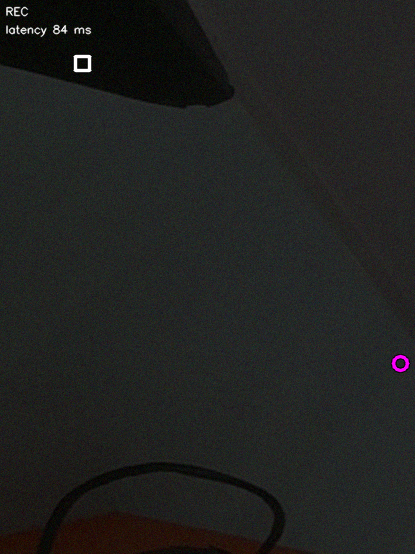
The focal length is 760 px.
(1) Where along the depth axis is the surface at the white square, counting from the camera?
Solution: Maybe 13.3 cm.
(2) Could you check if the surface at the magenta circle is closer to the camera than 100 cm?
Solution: yes
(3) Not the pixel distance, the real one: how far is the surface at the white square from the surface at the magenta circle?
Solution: Best guess: 61.0 cm.
